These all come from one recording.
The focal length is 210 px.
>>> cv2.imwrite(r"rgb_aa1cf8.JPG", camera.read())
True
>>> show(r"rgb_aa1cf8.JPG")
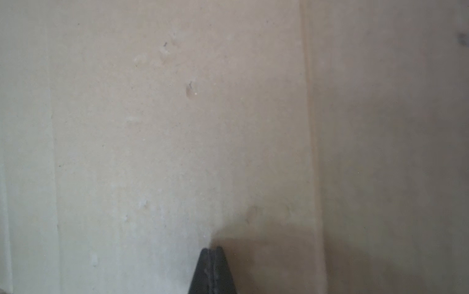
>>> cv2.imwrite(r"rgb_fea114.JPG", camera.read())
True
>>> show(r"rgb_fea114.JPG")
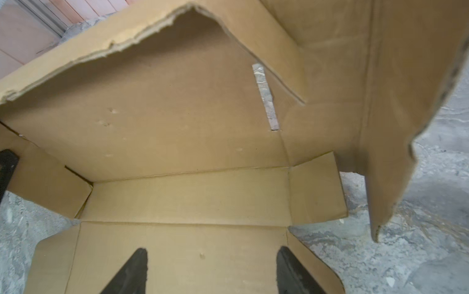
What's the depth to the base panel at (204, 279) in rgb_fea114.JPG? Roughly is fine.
20 centimeters.

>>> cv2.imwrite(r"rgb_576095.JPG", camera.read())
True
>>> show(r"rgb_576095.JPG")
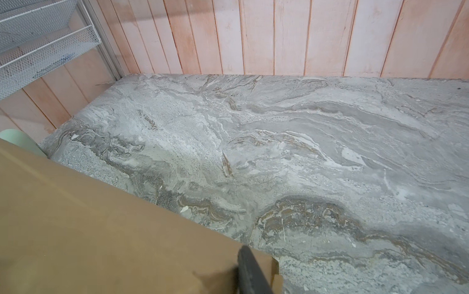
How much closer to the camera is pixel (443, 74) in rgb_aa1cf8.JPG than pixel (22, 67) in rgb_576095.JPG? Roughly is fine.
31 centimeters.

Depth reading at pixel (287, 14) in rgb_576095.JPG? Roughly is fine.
43 centimeters.

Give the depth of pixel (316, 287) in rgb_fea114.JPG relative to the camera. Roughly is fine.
7 centimeters.

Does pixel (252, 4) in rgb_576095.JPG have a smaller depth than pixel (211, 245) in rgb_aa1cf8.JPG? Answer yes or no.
No.

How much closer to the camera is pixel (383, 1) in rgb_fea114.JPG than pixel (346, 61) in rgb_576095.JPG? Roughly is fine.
37 centimeters.

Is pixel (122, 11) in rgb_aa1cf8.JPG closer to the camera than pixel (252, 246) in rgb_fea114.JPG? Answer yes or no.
Yes.

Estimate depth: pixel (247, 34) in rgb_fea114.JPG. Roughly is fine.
7 centimeters.

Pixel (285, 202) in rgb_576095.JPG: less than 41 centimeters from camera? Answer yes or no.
Yes.

